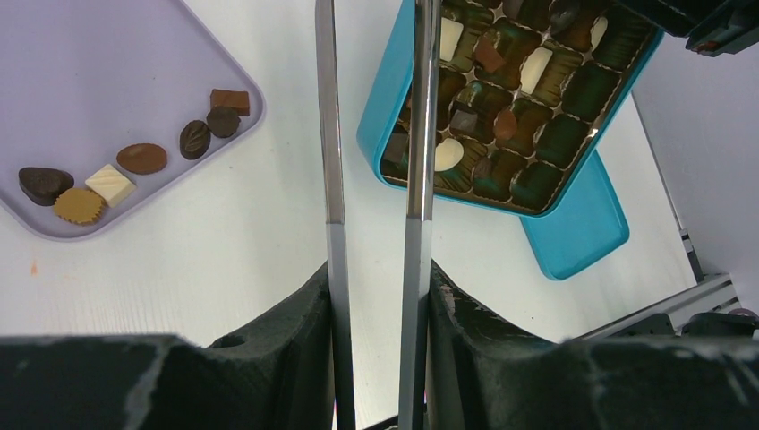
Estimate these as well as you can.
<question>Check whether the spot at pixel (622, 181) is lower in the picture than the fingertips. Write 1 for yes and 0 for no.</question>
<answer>0.</answer>
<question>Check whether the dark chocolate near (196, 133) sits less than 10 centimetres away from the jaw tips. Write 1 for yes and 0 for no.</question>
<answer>0</answer>
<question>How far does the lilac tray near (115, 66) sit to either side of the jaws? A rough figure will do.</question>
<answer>Looks like 24 centimetres to the left.</answer>
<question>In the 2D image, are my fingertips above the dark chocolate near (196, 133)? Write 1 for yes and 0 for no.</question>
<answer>0.</answer>
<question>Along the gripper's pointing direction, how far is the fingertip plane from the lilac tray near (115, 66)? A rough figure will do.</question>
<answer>Estimated 24 centimetres.</answer>
